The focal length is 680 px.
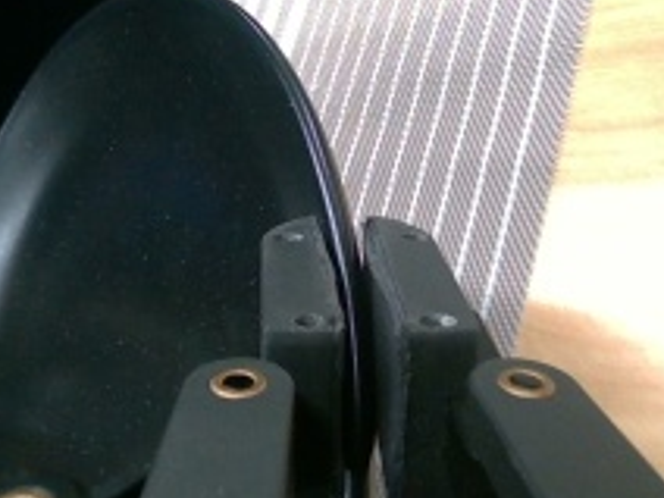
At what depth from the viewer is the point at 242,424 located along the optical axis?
63 mm

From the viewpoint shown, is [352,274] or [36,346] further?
[36,346]

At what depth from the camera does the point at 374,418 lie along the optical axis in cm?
8.9

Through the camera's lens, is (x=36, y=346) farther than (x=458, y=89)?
No

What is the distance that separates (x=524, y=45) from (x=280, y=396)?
0.21 meters

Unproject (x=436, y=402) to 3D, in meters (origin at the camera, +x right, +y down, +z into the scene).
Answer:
(0.011, 0.017, 0.077)

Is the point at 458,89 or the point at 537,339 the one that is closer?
the point at 537,339

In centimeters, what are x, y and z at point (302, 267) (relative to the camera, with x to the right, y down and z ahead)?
(-0.4, 0.2, 8.9)

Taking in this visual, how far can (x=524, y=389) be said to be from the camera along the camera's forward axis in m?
0.07

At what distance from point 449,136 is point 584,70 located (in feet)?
0.16

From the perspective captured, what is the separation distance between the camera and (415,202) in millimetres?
247

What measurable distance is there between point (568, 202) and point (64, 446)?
0.17 m

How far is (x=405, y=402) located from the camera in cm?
7.7

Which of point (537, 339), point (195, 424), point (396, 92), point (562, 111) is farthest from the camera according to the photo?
point (396, 92)

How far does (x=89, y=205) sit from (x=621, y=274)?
0.507 feet

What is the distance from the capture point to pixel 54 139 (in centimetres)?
21.3

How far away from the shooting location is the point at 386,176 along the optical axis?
261mm

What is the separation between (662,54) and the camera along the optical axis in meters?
0.20

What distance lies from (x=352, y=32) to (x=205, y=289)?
0.596 feet

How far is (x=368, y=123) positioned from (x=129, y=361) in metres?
0.14

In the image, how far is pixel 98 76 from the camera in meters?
0.20

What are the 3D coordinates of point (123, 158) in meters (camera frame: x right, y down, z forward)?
(-0.060, -0.026, 0.193)

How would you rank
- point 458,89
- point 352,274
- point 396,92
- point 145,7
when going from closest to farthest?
1. point 352,274
2. point 145,7
3. point 458,89
4. point 396,92
